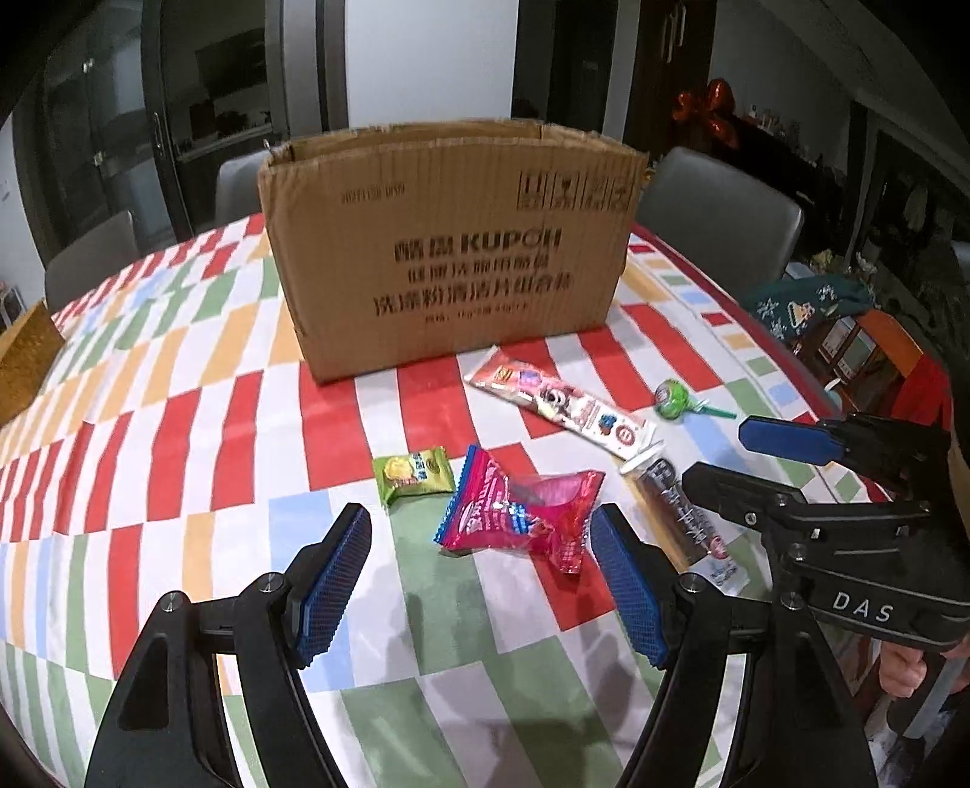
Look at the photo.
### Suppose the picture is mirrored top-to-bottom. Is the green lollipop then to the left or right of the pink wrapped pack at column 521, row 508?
right

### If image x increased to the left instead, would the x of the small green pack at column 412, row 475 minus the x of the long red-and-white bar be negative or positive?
positive

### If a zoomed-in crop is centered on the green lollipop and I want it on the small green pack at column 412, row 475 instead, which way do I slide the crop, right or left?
left

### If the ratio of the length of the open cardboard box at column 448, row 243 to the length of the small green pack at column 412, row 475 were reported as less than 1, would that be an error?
yes

